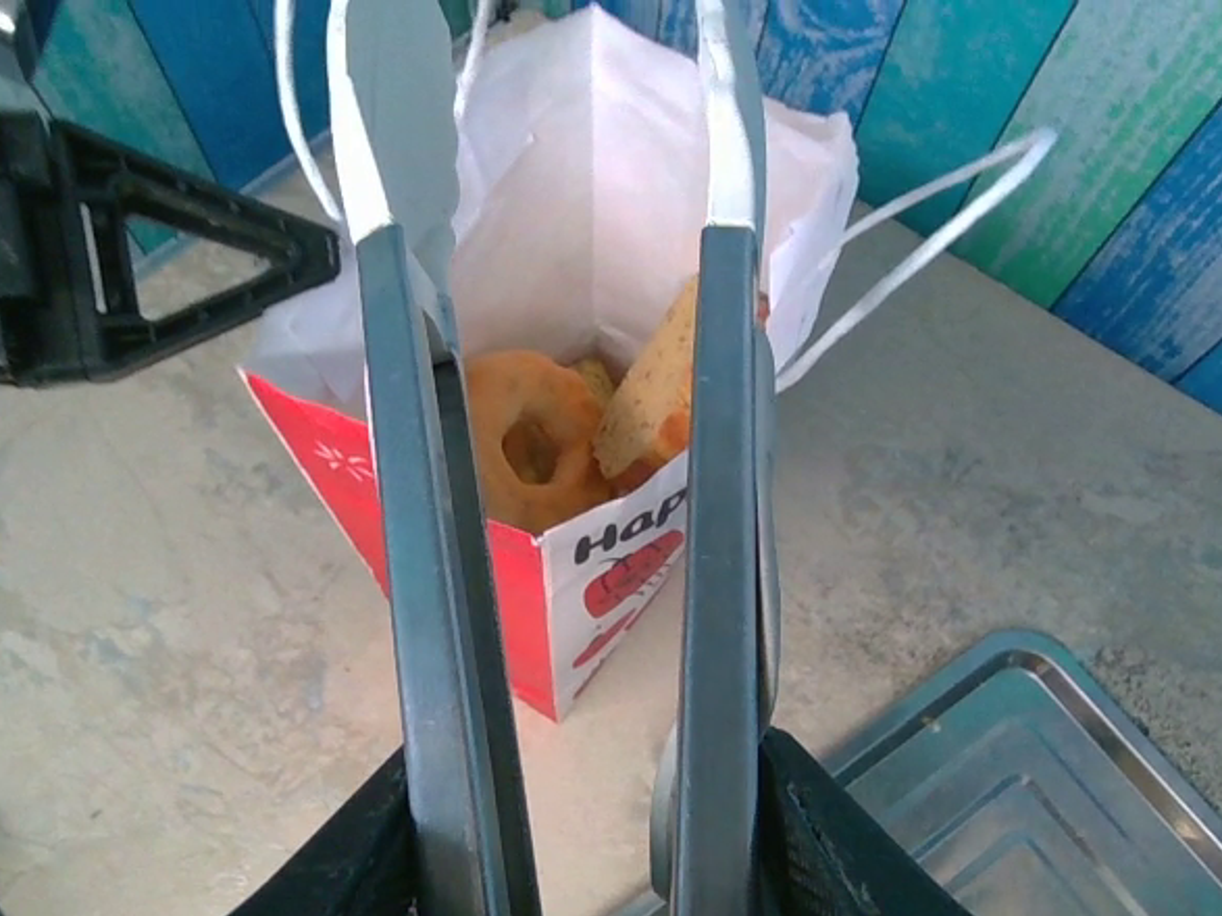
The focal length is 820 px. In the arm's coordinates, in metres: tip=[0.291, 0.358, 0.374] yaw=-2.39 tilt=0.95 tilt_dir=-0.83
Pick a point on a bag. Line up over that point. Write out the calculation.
Bag: pixel (581, 165)
Going straight down, the gripper lands at: (595, 873)
Error right in the image ~ -0.006 m
Error up in the image ~ 0.293 m
Image right, in the arm's axes = (cos(yaw), sin(yaw)) = (cos(-2.39), sin(-2.39)) = (-0.731, -0.683)
Image up, in the arm's axes = (-sin(yaw), cos(yaw)) = (0.683, -0.731)
Move = error right * image right + error up * image up = -0.006 * (-0.731, -0.683) + 0.293 * (0.683, -0.731) = (0.205, -0.210) m
Goal = tip + move = (0.291, 0.358) + (0.205, -0.210) = (0.496, 0.148) m
Distance to move = sqrt(0.205**2 + (-0.210)**2) = 0.293 m
Lined up before moving (within 0.02 m)? 0.293 >= 0.02, so no
